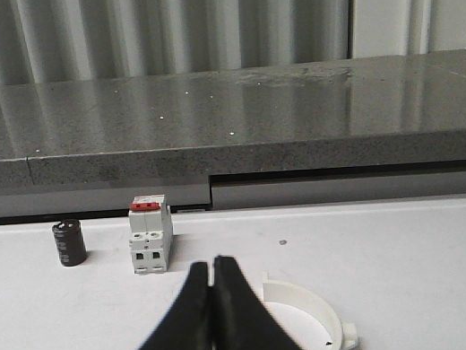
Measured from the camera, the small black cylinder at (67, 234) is 49.4 cm away.
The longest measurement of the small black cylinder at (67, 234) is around 5.3 cm.
